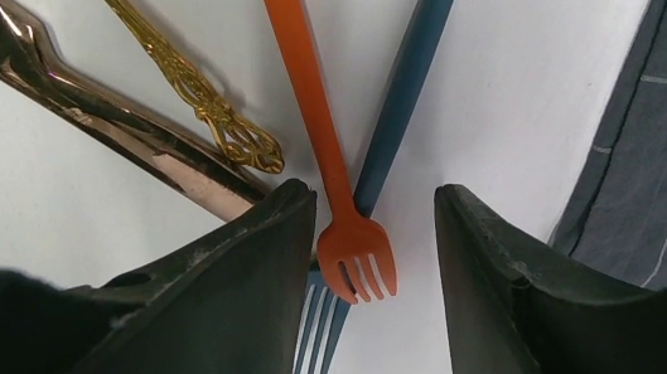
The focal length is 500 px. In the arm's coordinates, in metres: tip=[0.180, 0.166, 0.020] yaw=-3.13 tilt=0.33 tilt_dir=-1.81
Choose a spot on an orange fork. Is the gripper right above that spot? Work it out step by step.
Orange fork: pixel (354, 239)
Spot straight below the gripper: (372, 188)
Gap right in the image ≈ -0.006 m
Gap up in the image ≈ -0.014 m
Image right, in the arm's axes = (cos(yaw), sin(yaw)) = (cos(-3.13), sin(-3.13)) = (-1.000, -0.012)
Image up, in the arm's axes = (-sin(yaw), cos(yaw)) = (0.012, -1.000)
Move = gap right · image right + gap up · image up = -0.006 · (-1.000, -0.012) + (-0.014) · (0.012, -1.000) = (0.006, 0.014) m
New position = tip + move = (0.180, 0.166) + (0.006, 0.014) = (0.186, 0.180) m
Length of the move = √(0.006² + 0.014²) = 0.015 m
Lined up (within 0.02 m)? 0.015 < 0.02, so yes
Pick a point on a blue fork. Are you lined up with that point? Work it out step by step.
Blue fork: pixel (423, 37)
Spot straight below the gripper: (372, 188)
Gap right in the image ≈ 0.014 m
Gap up in the image ≈ 0.046 m
Image right, in the arm's axes = (cos(yaw), sin(yaw)) = (cos(-3.13), sin(-3.13)) = (-1.000, -0.012)
Image up, in the arm's axes = (-sin(yaw), cos(yaw)) = (0.012, -1.000)
Move = gap right · image right + gap up · image up = 0.014 · (-1.000, -0.012) + 0.046 · (0.012, -1.000) = (-0.013, -0.046) m
New position = tip + move = (0.180, 0.166) + (-0.013, -0.046) = (0.167, 0.120) m
Length of the move = √((-0.013)² + (-0.046)²) = 0.048 m
Lined up (within 0.02 m)? 0.048 ≥ 0.02, so no
